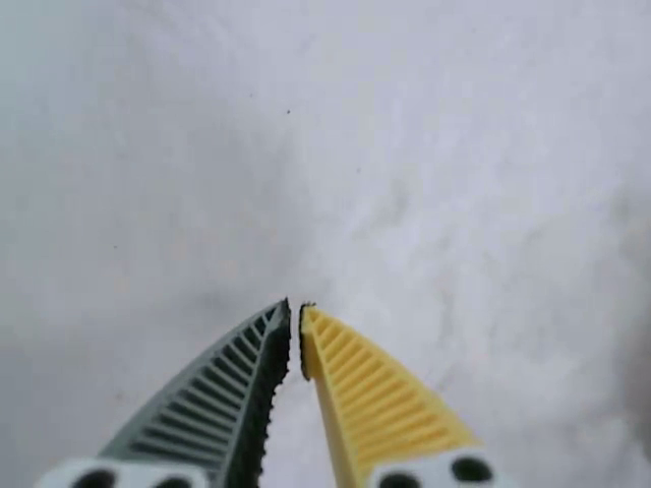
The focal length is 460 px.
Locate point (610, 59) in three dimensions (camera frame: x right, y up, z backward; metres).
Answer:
(0.102, 0.067, -0.165)

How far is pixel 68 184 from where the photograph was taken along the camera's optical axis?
144mm

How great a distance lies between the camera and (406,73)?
15.7cm

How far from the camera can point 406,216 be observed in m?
0.153

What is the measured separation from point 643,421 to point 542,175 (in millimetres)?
91

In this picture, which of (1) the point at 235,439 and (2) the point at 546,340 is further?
(2) the point at 546,340

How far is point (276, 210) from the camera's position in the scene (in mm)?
150

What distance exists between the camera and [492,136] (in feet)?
0.518

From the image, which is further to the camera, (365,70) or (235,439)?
(365,70)

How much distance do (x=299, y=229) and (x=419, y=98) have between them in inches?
2.39

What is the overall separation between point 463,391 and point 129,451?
107 mm

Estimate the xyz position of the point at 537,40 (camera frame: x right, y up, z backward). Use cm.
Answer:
(7.4, 7.3, -16.3)

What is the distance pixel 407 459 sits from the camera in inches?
3.21

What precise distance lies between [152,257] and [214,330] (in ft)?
0.099

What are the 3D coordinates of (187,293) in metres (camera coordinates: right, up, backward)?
(-0.044, -0.015, -0.145)

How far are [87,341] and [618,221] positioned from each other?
17.9 centimetres

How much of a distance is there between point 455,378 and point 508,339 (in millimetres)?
22

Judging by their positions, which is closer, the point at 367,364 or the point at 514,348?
the point at 367,364

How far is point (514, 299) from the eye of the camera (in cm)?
15.5

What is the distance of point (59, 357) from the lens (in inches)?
5.55

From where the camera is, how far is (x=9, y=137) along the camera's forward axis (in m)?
0.143
